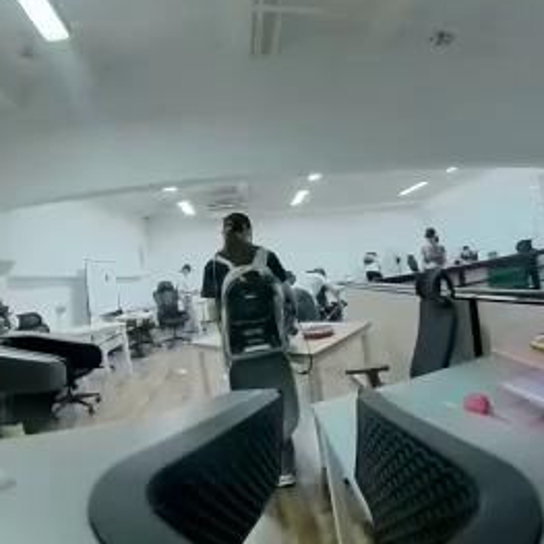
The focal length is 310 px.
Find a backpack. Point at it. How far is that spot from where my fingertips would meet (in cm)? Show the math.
Where the fingertips would meet: at (298, 389), depth ≈ 10.7 cm
Backpack: at (253, 298), depth ≈ 144.8 cm
Ahead = object depth − fingertip depth = 144.8 − 10.7 = 134.1 cm
Right of the fingertips ≈ -29.6 cm
Down from the fingertips ≈ 21.6 cm
Straight-line distance = √(ahead² + right² + down²) = √(134.1² + (-29.6)² + 21.6²) = 139.0 cm
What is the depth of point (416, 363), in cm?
151.7
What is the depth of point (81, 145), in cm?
250.4
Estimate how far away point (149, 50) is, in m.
2.512
